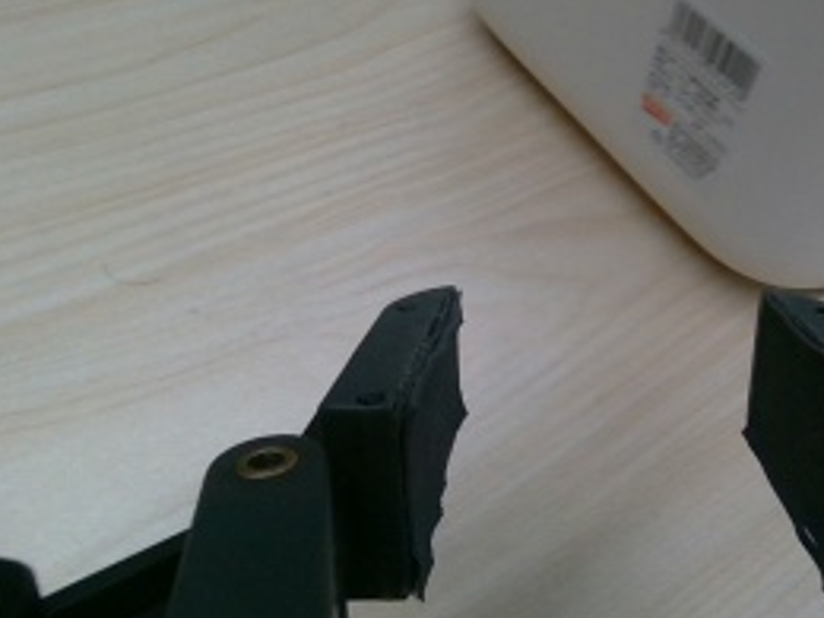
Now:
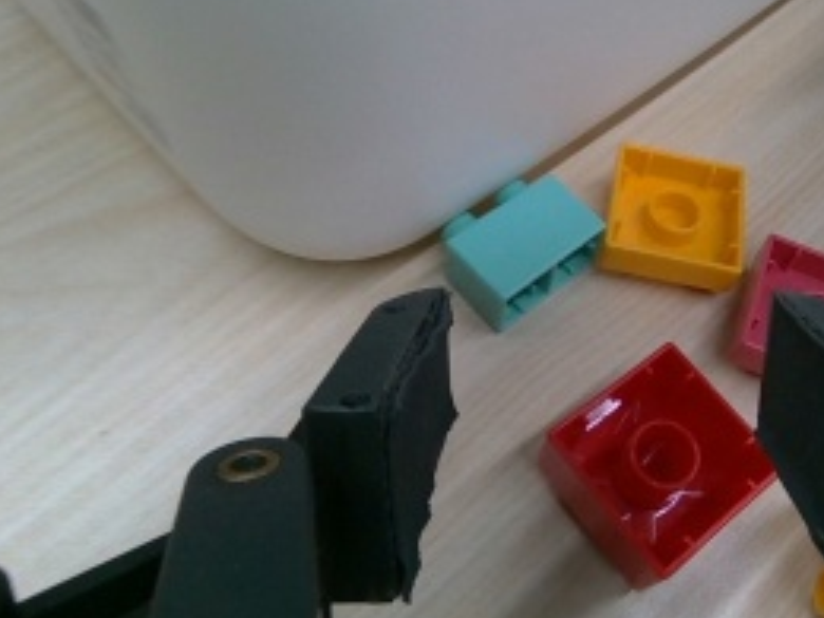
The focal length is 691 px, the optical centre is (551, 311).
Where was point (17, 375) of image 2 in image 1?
[525, 339]
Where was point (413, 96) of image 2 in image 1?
out of view
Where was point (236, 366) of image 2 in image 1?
[695, 361]
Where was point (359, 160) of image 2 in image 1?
out of view
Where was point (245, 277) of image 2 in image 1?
[690, 289]
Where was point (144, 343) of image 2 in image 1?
[619, 330]
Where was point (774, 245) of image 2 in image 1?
out of view
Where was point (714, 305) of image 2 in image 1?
out of view
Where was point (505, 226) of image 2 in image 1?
out of view
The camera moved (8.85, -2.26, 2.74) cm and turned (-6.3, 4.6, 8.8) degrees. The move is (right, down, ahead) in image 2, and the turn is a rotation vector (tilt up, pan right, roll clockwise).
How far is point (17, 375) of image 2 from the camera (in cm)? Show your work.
In image 1: (525, 339)
Lens distortion: small
Corrected for the turn = (525, 339) rotated by (6.3, -4.6, -8.8) degrees = (468, 271)
Shift in x = 468 − 17 = 451 px
Pixels from centre = 468 − 551 = -83 px
Depth = (focal length × move right − pixels from centre × move ahead) / shift = (691 × 8.85 − (-83) × 2.74) / 451 = (6115.35 − (-227.42)) / 451 = 6342.77 / 451 = 14.1 cm
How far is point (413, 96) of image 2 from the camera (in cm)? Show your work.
In image 1: out of view, so can't triangulate
Depth by eye ≈ 11.3 cm
